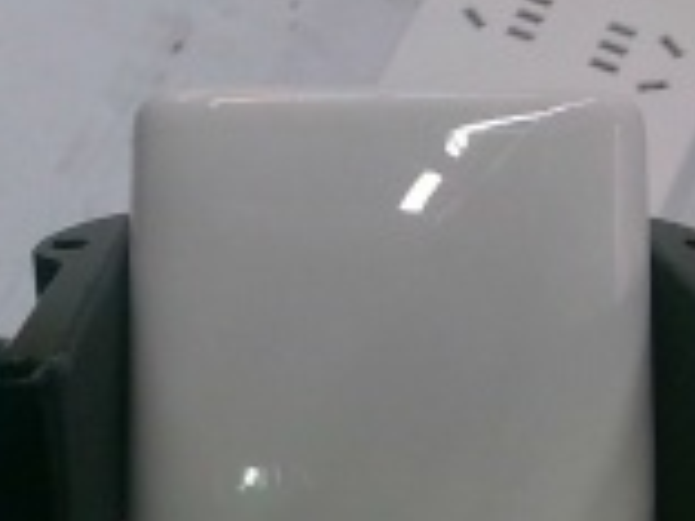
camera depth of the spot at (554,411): 0.092m
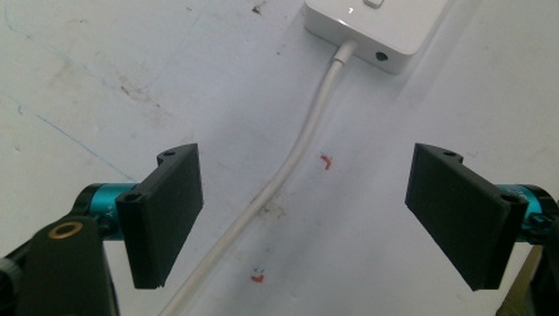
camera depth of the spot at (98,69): 0.241m
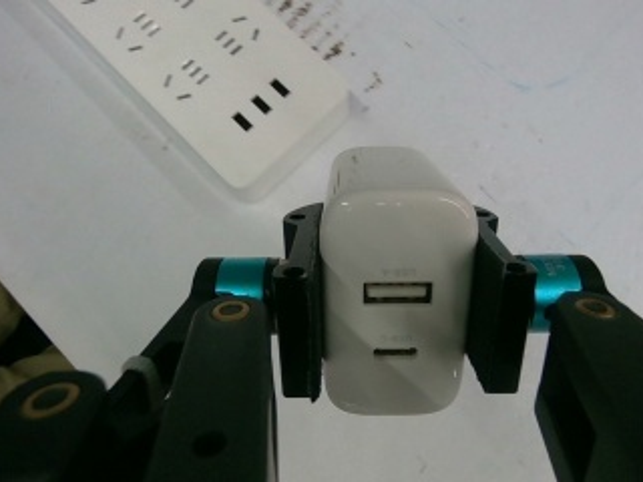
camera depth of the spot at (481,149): 0.256m
